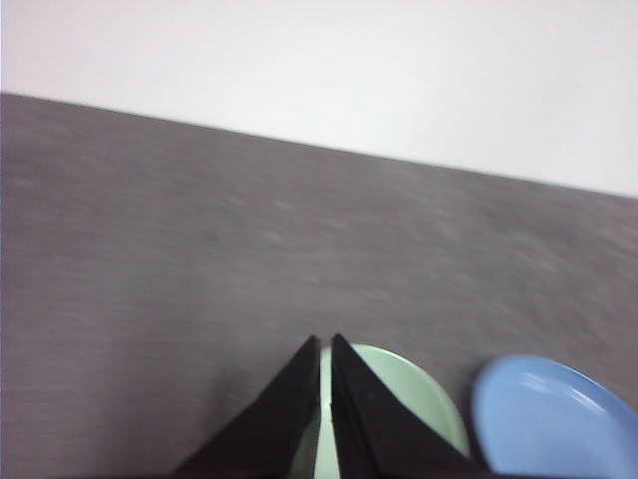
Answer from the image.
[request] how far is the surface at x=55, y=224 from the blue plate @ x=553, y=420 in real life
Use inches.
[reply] 21.4
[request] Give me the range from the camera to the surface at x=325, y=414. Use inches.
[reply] 15.1
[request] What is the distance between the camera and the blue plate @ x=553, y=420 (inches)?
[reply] 17.7
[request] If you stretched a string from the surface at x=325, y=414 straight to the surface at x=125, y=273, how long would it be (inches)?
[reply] 9.3
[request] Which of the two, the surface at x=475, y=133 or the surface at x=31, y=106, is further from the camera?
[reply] surface at x=475, y=133
